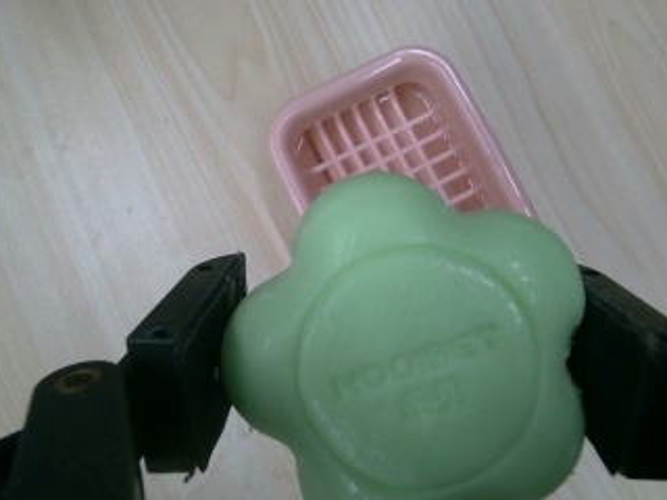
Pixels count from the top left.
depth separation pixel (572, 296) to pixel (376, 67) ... 11.1 centimetres
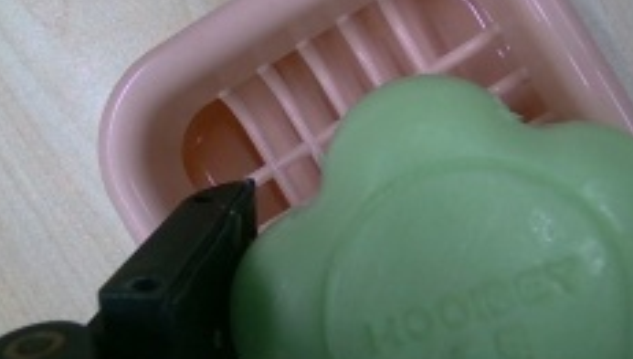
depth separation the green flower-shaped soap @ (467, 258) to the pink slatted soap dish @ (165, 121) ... 4.4 centimetres
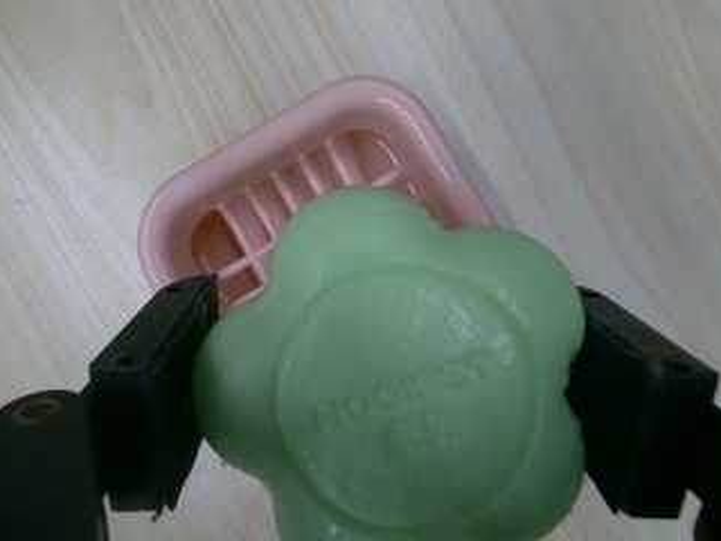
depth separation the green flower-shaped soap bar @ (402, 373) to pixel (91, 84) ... 8.7 centimetres
